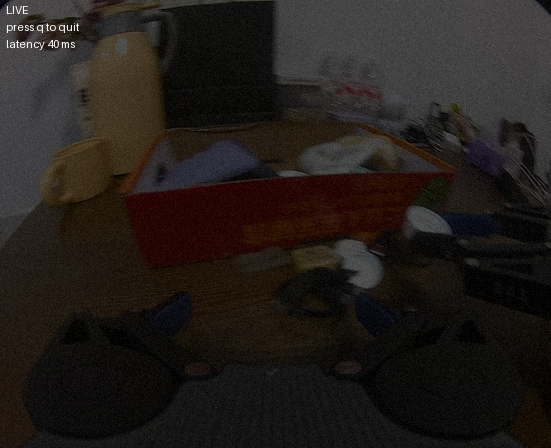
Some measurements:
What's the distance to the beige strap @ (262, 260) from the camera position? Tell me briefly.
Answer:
210 mm from the camera.
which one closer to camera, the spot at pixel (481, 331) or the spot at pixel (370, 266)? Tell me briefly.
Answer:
The spot at pixel (481, 331) is nearer.
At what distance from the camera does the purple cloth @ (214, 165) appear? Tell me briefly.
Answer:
The purple cloth @ (214, 165) sits about 226 mm away.
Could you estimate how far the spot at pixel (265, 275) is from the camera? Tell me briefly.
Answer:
Roughly 200 mm.
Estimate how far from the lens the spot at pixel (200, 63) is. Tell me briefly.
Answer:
Maybe 442 mm.
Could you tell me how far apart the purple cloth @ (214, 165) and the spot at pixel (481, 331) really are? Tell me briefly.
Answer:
Somewhere around 227 mm.
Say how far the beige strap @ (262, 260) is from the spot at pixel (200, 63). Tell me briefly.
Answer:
My estimate is 462 mm.
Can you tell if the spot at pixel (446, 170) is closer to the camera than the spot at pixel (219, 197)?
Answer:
No
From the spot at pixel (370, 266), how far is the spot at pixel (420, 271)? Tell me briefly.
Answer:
I get 60 mm.
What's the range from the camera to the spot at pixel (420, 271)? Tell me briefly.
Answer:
I'd estimate 203 mm.
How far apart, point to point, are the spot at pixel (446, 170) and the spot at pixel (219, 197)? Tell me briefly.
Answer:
It comes to 253 mm.
